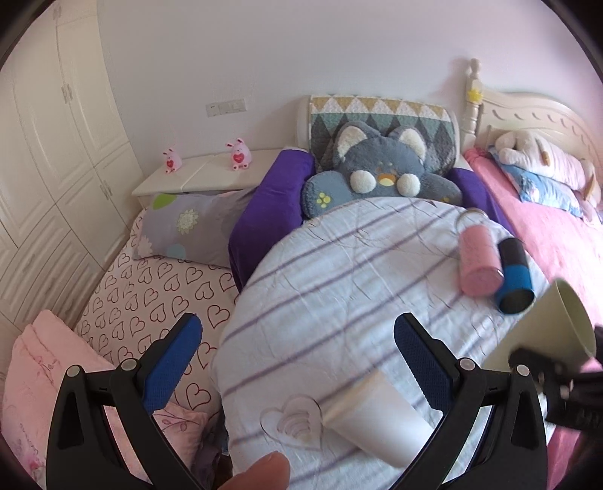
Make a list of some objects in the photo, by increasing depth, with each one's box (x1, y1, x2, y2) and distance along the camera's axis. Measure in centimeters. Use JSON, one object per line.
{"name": "white cup", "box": [323, 370, 433, 468], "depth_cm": 14.1}
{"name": "pink bottle", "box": [456, 208, 504, 297], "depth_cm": 22.9}
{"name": "gray cat plush", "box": [302, 121, 462, 218], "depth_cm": 80.6}
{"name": "gray floral pillow", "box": [133, 188, 255, 268], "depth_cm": 92.6}
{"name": "pink rabbit figurine", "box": [226, 138, 252, 171], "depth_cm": 110.0}
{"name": "pink rabbit figurine", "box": [163, 148, 182, 174], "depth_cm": 126.4}

